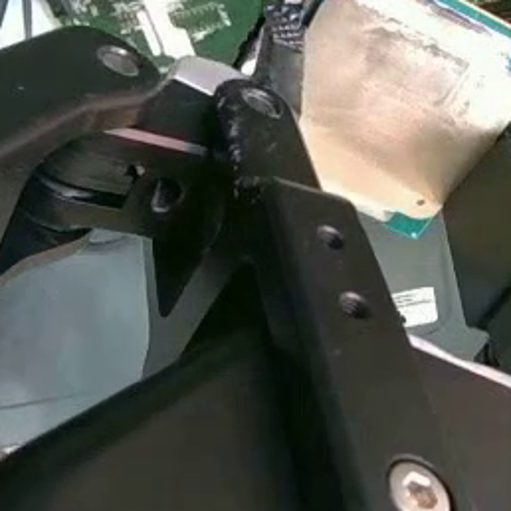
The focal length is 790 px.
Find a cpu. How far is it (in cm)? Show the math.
Pixel: (403, 92)
Opposite edges: (301, 46), (489, 146)
Apparent size = √((489 - 301)² + (146 - 46)²) = 213 px
Actual size ≈ 4.1 cm
Distance = focal length × actual size / apparent size = 790 × 4.1 / 213 = 15.2 cm
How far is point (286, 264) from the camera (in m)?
0.08
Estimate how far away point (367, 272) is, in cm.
8.5
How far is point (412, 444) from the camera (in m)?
0.07
